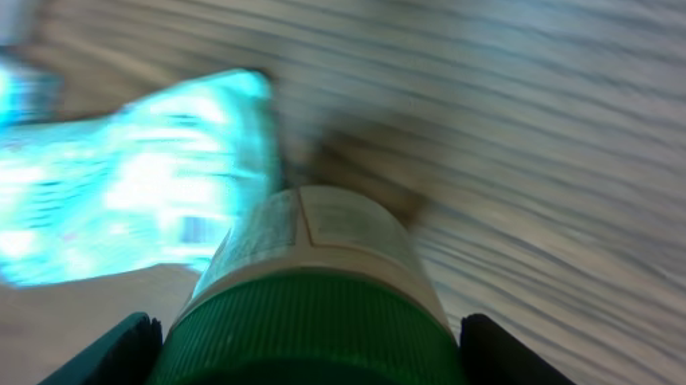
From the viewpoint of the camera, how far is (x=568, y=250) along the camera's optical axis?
167 millimetres

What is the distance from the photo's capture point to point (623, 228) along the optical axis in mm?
162

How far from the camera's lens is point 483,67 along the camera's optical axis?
151 mm

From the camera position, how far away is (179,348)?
2.75 inches

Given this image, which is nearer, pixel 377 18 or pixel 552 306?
pixel 377 18

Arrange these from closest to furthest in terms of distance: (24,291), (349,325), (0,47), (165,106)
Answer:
1. (349,325)
2. (165,106)
3. (0,47)
4. (24,291)

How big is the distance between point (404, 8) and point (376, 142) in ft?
0.158

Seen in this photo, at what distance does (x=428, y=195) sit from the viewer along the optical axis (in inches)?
6.65

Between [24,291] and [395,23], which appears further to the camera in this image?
[24,291]

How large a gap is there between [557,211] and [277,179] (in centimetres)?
10.5

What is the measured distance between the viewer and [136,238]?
0.168m

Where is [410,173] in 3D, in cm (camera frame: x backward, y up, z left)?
(-16.7, 0.7, -2.5)

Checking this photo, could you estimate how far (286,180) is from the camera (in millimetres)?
176

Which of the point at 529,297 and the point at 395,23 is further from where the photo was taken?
the point at 529,297

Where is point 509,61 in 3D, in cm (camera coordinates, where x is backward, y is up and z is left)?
(-14.9, 4.5, -5.6)

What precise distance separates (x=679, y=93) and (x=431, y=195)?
86mm

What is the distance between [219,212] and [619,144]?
0.142m

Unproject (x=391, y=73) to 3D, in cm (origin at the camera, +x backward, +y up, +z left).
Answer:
(-15.6, 4.3, -1.7)

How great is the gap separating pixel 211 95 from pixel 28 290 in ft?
0.536

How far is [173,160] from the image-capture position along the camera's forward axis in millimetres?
152

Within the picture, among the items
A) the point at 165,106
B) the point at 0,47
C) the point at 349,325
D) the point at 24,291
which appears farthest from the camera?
the point at 24,291

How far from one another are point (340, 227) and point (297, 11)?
89 millimetres

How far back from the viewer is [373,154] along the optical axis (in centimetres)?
16.7
